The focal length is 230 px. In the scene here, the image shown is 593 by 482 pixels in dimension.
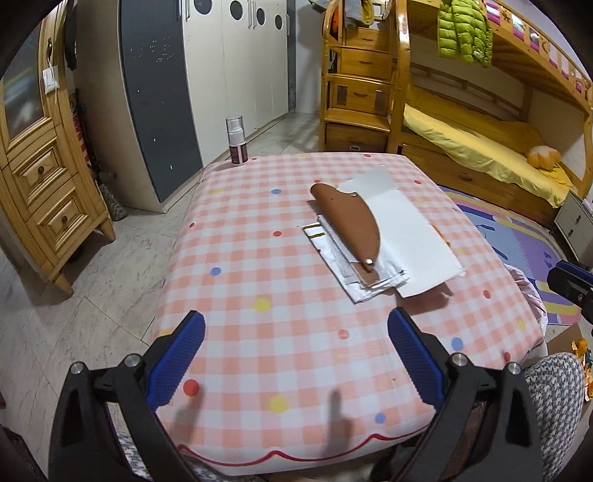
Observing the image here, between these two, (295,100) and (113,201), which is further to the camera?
(295,100)

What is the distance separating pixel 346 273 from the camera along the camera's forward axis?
0.727ft

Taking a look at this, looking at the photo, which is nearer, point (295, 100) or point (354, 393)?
point (354, 393)

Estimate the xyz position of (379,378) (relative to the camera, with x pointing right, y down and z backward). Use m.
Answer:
(0.066, 0.100, -0.150)

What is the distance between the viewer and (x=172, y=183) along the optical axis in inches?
39.78

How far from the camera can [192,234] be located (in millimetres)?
274

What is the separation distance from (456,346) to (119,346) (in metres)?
0.861

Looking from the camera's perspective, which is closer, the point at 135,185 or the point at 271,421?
the point at 271,421

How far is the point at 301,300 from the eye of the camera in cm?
20.5

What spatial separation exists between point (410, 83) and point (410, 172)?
2.017m

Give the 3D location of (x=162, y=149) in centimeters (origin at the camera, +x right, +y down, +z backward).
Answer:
(-63.0, -47.4, -86.7)

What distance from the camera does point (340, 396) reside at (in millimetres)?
143

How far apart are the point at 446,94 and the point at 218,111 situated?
2392 millimetres

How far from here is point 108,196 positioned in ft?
2.984

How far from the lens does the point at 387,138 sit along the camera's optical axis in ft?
3.985

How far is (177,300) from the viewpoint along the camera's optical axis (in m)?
0.204

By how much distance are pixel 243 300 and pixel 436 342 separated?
0.168m
